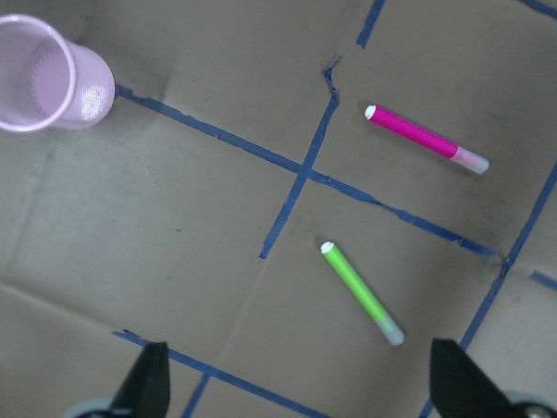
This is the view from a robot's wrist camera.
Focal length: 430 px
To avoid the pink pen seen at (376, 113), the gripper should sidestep left.
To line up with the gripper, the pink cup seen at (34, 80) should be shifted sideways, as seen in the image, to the right.
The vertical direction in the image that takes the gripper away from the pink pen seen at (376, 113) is down.
